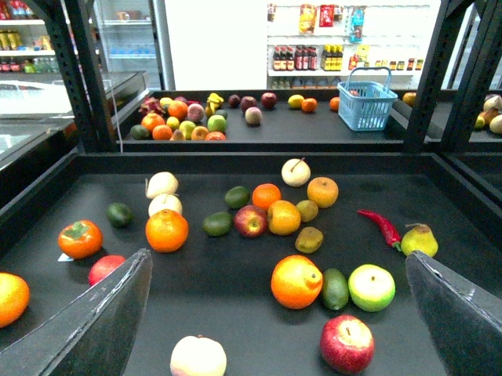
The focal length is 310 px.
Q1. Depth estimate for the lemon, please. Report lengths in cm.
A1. 168.1 centimetres

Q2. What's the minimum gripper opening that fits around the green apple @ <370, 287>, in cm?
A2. 8.5 centimetres

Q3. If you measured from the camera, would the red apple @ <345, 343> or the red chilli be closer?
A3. the red apple

